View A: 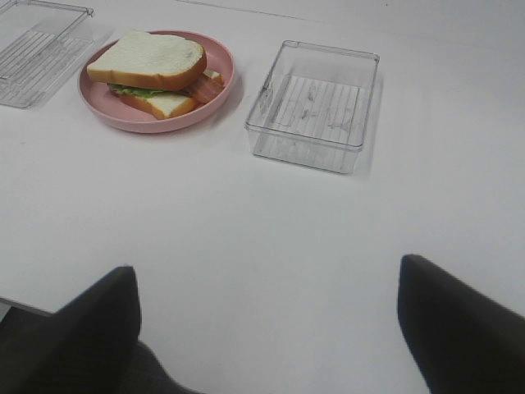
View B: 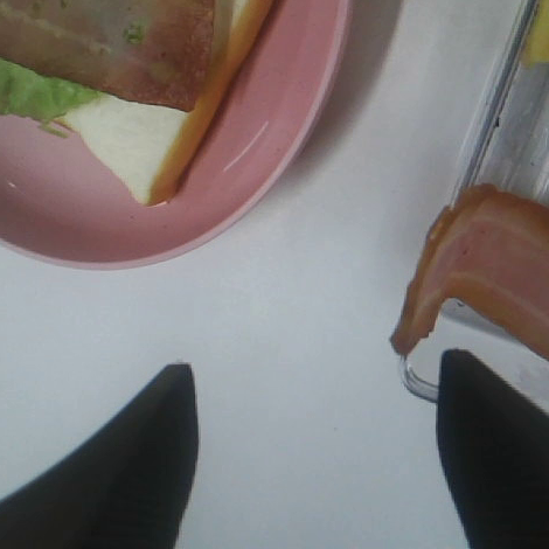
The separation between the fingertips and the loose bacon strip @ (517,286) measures 10.3 centimetres.
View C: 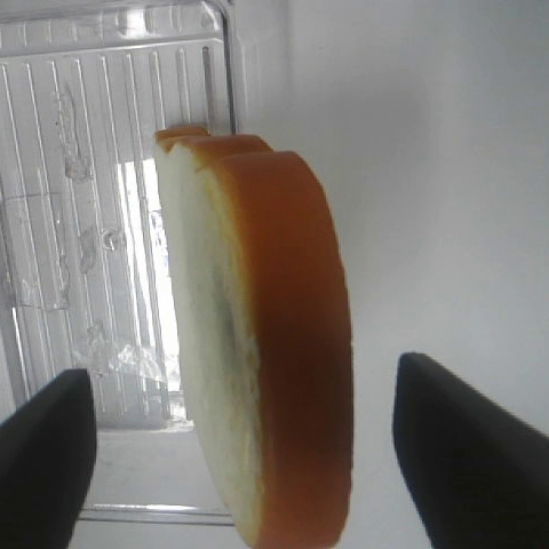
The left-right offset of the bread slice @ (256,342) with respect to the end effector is 0.4 centimetres right.
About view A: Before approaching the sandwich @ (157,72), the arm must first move 11.9 centimetres left and 1.8 centimetres up.
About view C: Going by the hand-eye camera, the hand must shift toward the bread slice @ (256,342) up.
